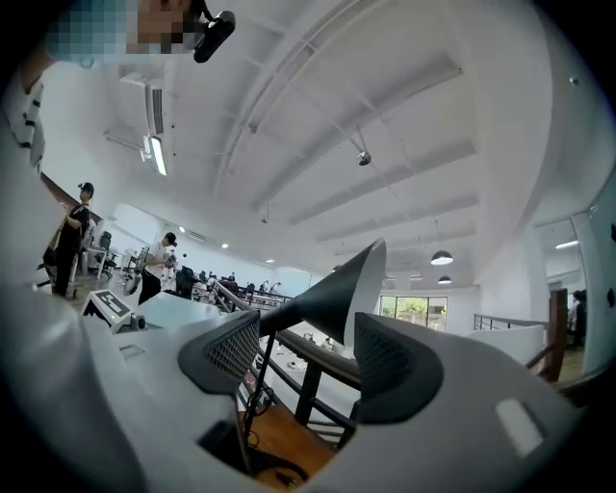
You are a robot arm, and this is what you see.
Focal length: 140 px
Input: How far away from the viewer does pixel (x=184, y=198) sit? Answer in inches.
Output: 156 inches
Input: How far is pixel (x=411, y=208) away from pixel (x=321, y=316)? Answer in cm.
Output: 466 centimetres
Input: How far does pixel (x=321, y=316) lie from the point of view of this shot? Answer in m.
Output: 0.18 metres
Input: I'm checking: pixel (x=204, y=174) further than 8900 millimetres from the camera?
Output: nope
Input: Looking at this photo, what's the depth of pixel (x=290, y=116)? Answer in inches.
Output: 82 inches
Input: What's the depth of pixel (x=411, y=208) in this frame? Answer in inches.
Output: 140 inches
